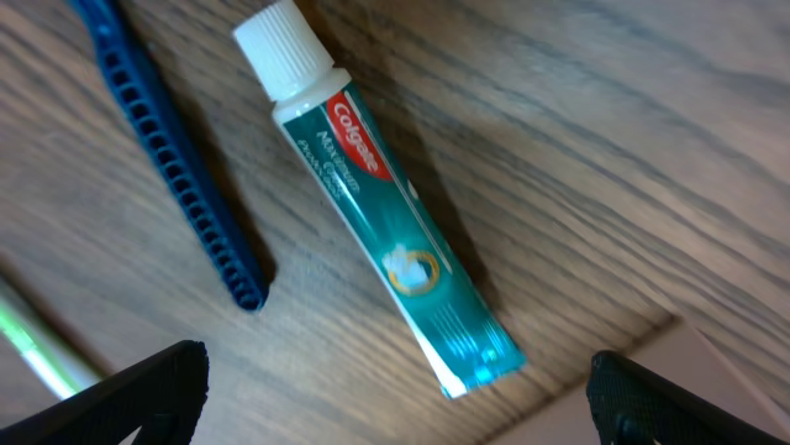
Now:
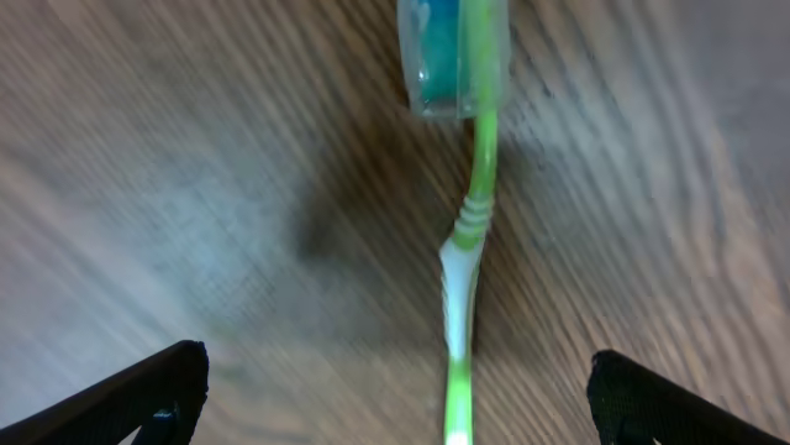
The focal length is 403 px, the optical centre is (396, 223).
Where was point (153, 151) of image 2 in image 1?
out of view
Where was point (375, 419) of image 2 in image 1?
out of view
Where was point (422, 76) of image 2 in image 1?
out of view
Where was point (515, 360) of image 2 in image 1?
[51, 273]
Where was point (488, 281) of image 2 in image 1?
out of view
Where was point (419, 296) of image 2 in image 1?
out of view
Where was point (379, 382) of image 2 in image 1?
out of view
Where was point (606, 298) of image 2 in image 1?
[68, 197]
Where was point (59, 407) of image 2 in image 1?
on the gripper
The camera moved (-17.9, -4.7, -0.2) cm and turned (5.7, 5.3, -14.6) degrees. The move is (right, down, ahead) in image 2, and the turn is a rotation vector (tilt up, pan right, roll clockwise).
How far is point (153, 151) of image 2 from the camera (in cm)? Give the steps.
In image 1: out of view, so can't triangulate
Depth by eye ≈ 11.2 cm
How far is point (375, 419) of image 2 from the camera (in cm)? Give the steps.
In image 1: out of view, so can't triangulate
Depth by eye ≈ 14.4 cm
